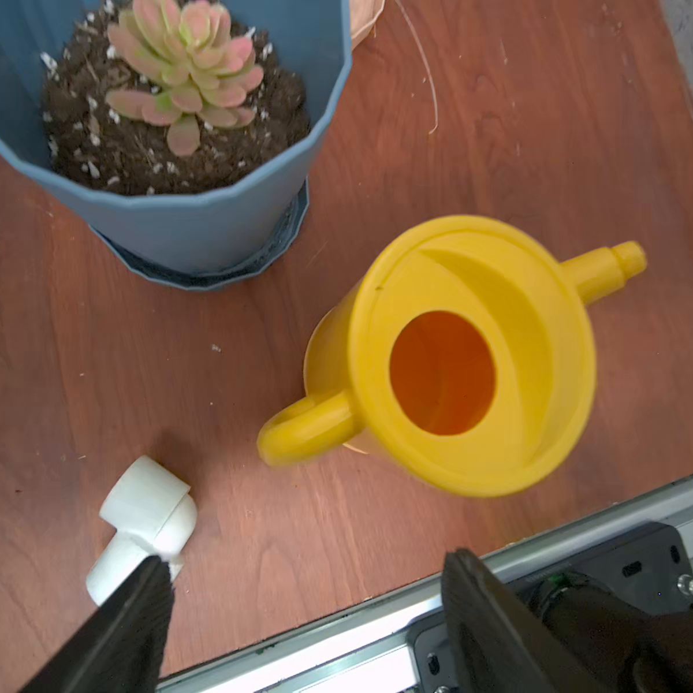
The yellow watering can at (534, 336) sideways from the fingers: how far?

78 mm to the right

pointing at the succulent: required horizontal and vertical move

57 mm to the left, 111 mm up

Please report the left/right offset of the white pipe elbow from the gripper.

87 mm to the left

In this wrist-cam shot, should you move up or down to point straight at the yellow watering can?

Up

How much further along its pointing direction must the tool tip go to reach the level of the yellow watering can?

About 66 mm

my fingertips and the blue pot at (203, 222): how far apart?

About 111 mm

From the fingertips, how far forward (along the gripper axis) is the succulent?

About 132 mm

